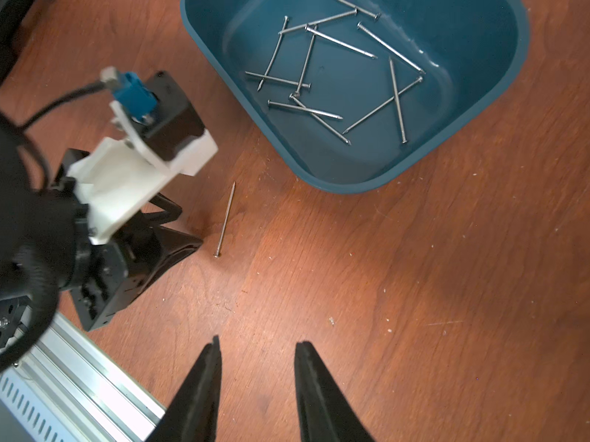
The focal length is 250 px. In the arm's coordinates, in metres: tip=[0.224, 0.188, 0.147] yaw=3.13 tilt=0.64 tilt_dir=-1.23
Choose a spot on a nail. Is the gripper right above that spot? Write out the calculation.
Nail: pixel (309, 30)
Spot straight below the gripper: (299, 296)
Error right in the picture ~ 0.015 m
Error up in the picture ~ 0.240 m
Picture right, in the arm's axes = (cos(yaw), sin(yaw)) = (cos(3.13), sin(3.13)) = (-1.000, 0.012)
Picture up, in the arm's axes = (-sin(yaw), cos(yaw)) = (-0.012, -1.000)
Move = error right * picture right + error up * picture up = 0.015 * (-1.000, 0.012) + 0.240 * (-0.012, -1.000) = (-0.018, -0.240) m
Goal = tip + move = (0.224, 0.188) + (-0.018, -0.240) = (0.206, -0.052) m
Distance to move = sqrt((-0.018)**2 + (-0.240)**2) = 0.241 m
Lined up (within 0.02 m)? 0.241 >= 0.02, so no
